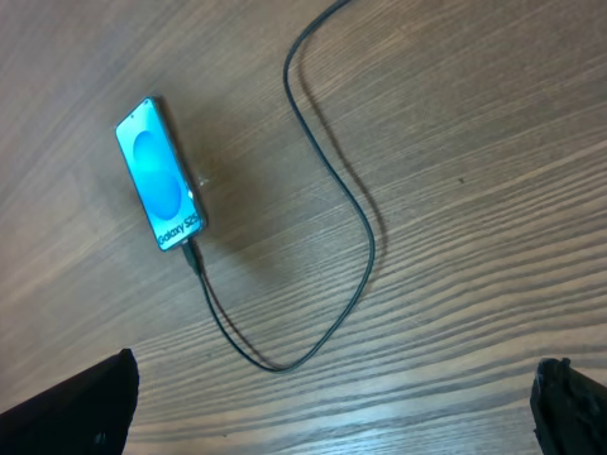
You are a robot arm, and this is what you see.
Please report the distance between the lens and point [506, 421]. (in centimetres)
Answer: 27.9
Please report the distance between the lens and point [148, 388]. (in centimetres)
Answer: 47.8
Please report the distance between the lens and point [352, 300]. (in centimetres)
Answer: 33.3
